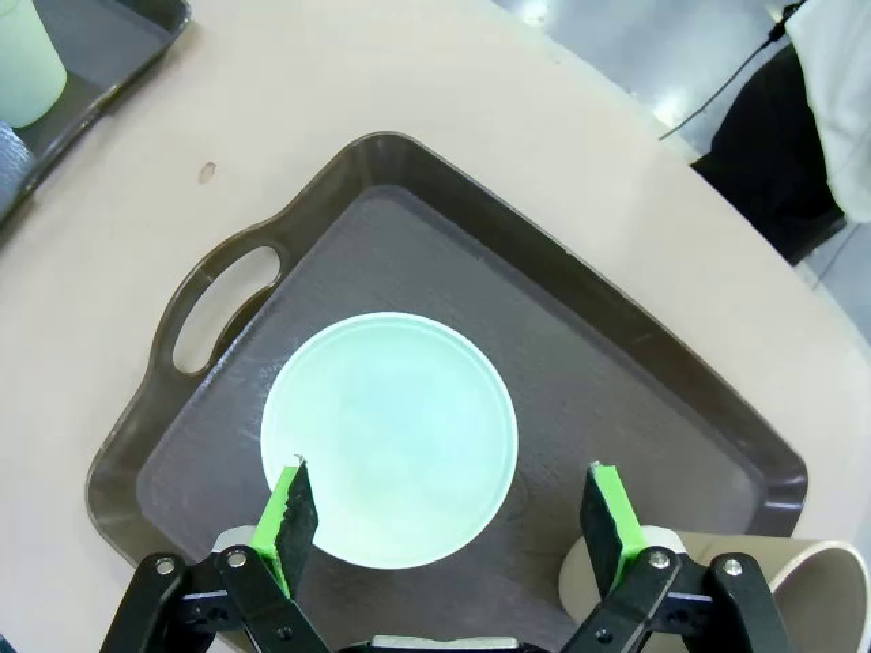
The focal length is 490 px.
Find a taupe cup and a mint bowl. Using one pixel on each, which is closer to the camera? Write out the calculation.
Taupe cup: pixel (824, 599), depth ≈ 13.6 cm
Mint bowl: pixel (391, 456), depth ≈ 21.6 cm
Comparison: 13.6 < 21.6
Closer: taupe cup
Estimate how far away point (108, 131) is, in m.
0.268
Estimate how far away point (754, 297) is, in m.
0.318
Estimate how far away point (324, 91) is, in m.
0.296
